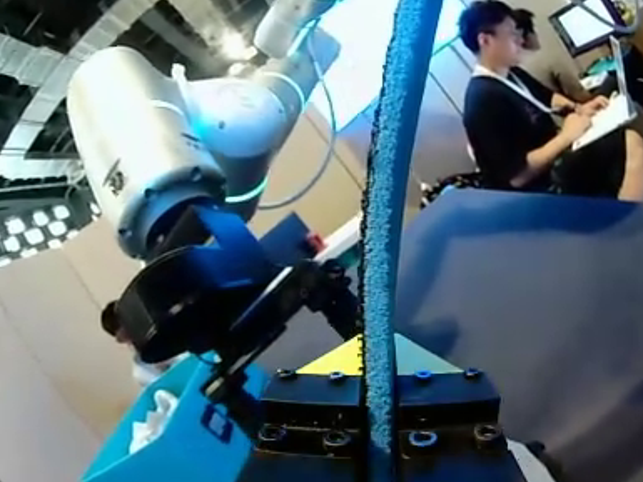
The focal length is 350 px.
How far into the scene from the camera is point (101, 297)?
2.172m

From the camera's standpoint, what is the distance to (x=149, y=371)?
1.587 meters

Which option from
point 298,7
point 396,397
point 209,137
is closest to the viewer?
point 396,397

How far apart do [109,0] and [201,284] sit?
190.29 inches

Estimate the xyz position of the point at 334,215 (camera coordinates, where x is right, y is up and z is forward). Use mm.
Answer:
(87, 164, 2321)

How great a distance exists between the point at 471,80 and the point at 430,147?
880 millimetres

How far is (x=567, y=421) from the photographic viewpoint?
19.5 centimetres

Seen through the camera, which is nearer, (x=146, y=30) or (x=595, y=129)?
(x=595, y=129)

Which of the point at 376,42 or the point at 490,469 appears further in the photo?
the point at 376,42

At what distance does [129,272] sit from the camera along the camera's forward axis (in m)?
2.377

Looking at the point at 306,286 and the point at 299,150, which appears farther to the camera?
the point at 299,150

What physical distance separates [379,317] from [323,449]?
3.4cm

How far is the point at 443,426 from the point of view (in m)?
0.073

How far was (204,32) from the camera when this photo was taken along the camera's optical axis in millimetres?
4667

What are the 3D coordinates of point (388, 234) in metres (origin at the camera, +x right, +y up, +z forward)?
(0.014, 0.001, 0.071)

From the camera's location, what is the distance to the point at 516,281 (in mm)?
397

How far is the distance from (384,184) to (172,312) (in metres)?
0.119

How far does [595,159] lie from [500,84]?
0.455 meters

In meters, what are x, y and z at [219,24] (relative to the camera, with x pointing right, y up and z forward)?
(-1.779, 3.357, 4.721)

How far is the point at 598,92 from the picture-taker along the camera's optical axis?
4.566 ft

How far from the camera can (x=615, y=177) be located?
0.820 m

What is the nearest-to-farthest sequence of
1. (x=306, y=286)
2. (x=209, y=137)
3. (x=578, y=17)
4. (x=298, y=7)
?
(x=306, y=286) → (x=209, y=137) → (x=298, y=7) → (x=578, y=17)

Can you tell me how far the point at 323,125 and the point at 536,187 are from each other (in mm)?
1500
